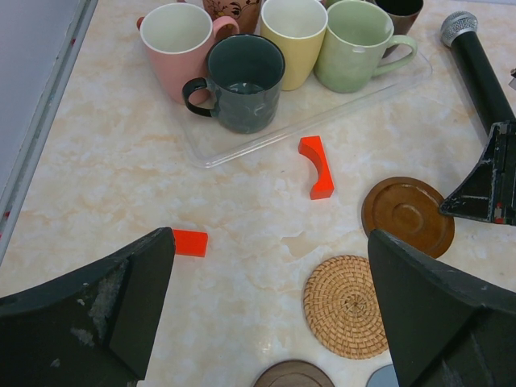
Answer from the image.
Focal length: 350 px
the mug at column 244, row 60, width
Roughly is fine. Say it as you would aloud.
Ninety-one millimetres
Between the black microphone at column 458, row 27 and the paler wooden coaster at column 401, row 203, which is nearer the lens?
The paler wooden coaster
